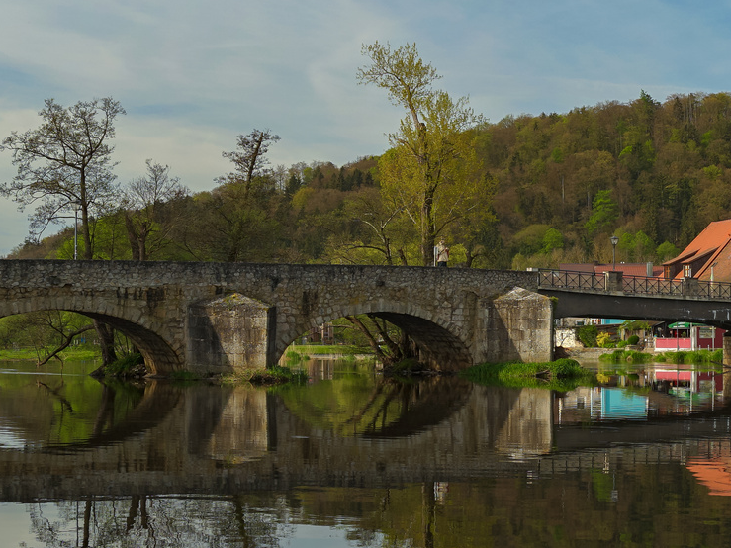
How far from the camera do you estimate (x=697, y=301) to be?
4874cm

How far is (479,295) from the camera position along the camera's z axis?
4575cm

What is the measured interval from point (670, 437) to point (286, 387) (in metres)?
21.9

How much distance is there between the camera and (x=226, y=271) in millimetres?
41825

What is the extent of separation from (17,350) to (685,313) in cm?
4887

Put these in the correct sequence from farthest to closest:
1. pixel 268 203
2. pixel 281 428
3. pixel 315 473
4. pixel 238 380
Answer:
pixel 268 203, pixel 238 380, pixel 281 428, pixel 315 473

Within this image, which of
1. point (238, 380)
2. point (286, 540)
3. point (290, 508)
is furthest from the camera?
point (238, 380)

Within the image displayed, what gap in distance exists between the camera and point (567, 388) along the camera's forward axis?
3897 centimetres

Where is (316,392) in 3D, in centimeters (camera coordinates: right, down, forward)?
(-148, 368, 3767)

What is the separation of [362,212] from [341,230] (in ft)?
29.4

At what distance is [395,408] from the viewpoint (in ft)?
94.4

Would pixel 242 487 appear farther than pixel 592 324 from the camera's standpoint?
No

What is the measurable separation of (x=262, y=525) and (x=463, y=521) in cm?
181

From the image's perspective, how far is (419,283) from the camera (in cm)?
4458

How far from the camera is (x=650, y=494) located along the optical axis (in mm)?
12623

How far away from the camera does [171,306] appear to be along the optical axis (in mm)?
41270

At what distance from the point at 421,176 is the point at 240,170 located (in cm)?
787

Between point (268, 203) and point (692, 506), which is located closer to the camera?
point (692, 506)

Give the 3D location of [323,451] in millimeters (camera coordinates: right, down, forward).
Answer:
(-586, 2614, 17774)

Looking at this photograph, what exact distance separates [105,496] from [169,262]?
1096 inches

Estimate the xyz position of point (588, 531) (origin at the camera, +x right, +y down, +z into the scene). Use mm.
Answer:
(1948, 2264, 10293)

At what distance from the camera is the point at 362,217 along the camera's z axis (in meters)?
55.9

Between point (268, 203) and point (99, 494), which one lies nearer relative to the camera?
point (99, 494)
